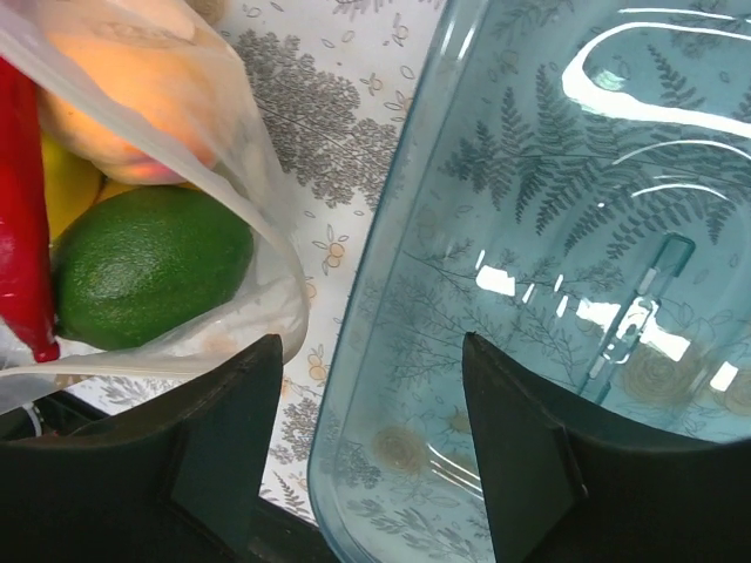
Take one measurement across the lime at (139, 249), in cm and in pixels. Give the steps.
Real span ≈ 5.9 cm
Edges: (115, 196), (174, 326)
Span in pixels = √((174 - 115)² + (326 - 196)²) = 143 px
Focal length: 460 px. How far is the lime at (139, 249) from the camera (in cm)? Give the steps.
Depth = focal length × real span / span in pixels = 460 × 5.9 / 143 = 19.0 cm
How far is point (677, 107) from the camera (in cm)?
20.9
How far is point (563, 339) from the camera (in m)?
0.259
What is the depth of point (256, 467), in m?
0.119
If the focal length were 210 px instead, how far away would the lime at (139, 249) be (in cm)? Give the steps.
Depth = focal length × real span / span in pixels = 210 × 5.9 / 143 = 8.7 cm
